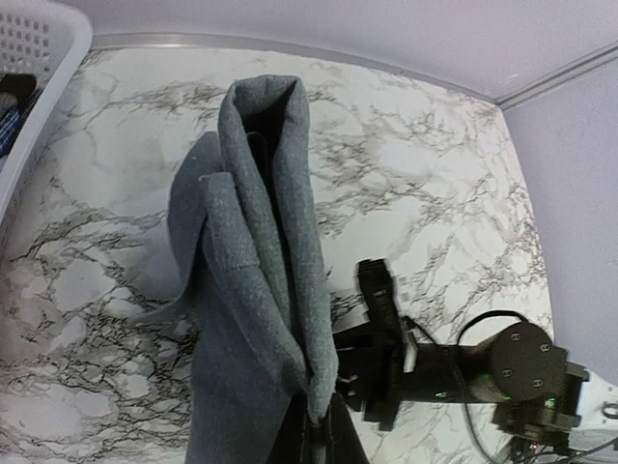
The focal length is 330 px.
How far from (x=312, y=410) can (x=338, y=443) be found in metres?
0.016

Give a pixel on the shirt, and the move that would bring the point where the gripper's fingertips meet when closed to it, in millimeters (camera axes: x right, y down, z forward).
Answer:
[250, 262], offset (-19, -46, -3)

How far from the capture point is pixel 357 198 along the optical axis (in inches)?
15.17

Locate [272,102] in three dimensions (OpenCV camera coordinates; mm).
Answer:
(-14, -46, 103)

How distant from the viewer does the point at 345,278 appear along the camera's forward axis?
35.5cm

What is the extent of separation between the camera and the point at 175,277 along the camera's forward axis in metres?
0.268

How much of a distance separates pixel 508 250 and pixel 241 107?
1.989 ft

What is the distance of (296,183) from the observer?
0.320 ft

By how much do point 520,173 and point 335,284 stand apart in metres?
0.594

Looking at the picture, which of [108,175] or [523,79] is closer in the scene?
[108,175]

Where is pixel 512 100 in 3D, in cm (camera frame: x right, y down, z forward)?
(50.1, -35.2, 67.4)

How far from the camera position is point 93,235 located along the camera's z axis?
0.237 m

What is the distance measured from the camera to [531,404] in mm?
212

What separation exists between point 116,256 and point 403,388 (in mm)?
274

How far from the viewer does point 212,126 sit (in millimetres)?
310

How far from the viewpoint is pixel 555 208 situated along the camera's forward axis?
2.119 feet

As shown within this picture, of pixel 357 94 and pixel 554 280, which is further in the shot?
pixel 554 280

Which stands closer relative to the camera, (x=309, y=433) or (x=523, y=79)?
(x=309, y=433)
